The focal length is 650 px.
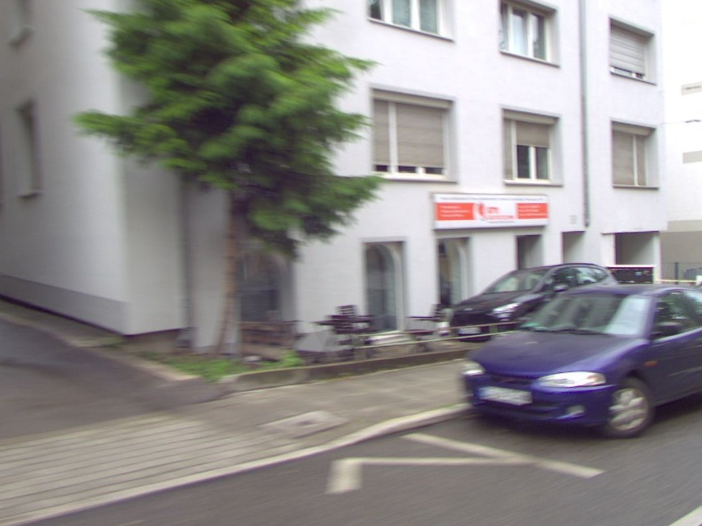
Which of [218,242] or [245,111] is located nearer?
[245,111]

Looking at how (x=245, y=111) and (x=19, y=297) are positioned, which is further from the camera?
(x=19, y=297)

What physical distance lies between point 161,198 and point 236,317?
241cm

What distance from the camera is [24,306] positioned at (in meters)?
14.3

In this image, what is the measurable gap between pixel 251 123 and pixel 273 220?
1.32 m

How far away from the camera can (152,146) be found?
9.05 meters

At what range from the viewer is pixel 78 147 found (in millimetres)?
11285

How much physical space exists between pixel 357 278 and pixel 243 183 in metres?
4.24

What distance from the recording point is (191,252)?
11.0 metres

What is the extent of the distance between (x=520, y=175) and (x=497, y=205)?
192 cm

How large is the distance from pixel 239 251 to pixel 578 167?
37.8ft

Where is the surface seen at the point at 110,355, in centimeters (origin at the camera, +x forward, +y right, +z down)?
(908, -340, 126)

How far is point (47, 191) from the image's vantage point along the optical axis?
12.7 meters

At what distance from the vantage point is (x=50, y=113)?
12.3 meters

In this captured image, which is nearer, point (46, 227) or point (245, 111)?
point (245, 111)

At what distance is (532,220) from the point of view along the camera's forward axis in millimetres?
17419

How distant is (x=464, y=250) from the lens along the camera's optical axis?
52.8ft

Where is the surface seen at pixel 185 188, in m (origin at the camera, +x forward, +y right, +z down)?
(10.89, -2.81, -1.22)

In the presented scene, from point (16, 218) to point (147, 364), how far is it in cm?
795

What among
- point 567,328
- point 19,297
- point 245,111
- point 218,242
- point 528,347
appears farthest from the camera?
point 19,297

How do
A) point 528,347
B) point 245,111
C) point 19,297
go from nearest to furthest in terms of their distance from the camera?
point 528,347, point 245,111, point 19,297

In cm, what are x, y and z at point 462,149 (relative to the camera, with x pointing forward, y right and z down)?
(1573, 264, -259)

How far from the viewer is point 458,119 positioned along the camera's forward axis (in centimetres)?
1561
